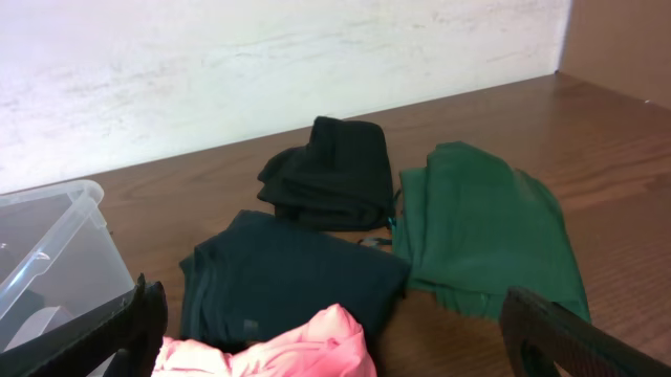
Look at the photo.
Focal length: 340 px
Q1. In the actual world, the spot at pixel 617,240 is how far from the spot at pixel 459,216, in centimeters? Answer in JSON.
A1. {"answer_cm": 15.6}

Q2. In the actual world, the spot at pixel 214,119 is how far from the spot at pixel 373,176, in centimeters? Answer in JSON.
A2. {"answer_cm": 35.8}

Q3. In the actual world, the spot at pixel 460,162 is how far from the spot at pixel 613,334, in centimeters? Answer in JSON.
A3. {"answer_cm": 16.2}

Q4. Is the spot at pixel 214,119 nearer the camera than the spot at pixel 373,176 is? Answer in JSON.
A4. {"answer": false}

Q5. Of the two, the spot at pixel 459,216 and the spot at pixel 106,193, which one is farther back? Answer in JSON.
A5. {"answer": "spot at pixel 106,193"}

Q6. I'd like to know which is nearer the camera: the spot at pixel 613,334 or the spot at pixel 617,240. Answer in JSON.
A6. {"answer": "spot at pixel 613,334"}

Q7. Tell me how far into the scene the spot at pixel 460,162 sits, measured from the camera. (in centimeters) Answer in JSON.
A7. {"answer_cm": 29.5}

